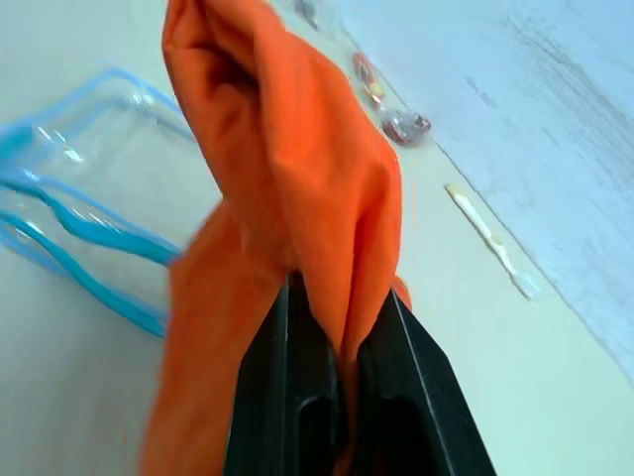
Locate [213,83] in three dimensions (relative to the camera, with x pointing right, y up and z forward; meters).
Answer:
(-0.027, 0.043, 0.108)

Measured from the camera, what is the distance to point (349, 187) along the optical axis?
7.1 cm

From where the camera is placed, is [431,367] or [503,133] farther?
[503,133]

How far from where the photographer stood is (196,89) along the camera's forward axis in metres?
0.11

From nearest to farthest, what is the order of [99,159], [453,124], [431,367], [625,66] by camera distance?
1. [431,367]
2. [99,159]
3. [625,66]
4. [453,124]

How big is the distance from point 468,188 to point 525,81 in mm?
161

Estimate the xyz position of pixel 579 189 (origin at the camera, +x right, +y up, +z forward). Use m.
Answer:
(0.347, 0.063, 0.499)

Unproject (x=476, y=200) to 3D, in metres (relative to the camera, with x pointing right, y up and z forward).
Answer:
(0.248, 0.057, 0.579)

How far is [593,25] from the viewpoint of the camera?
458 mm

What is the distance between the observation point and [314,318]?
0.07 metres

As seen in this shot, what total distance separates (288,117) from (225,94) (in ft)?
0.12

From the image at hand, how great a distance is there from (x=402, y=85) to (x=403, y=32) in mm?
83

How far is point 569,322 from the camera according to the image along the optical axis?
0.51 m

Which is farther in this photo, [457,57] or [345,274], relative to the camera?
[457,57]

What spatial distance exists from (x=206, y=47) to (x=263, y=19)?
25mm

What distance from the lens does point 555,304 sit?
51.5 cm

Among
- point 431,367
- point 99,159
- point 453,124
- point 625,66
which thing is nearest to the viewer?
point 431,367

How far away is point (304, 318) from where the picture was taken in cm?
6.6

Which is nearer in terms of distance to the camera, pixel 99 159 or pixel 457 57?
pixel 99 159

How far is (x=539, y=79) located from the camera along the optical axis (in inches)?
20.02

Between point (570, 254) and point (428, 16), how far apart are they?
0.41 m

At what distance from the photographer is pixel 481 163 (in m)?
0.58

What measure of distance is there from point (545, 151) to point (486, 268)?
0.598ft
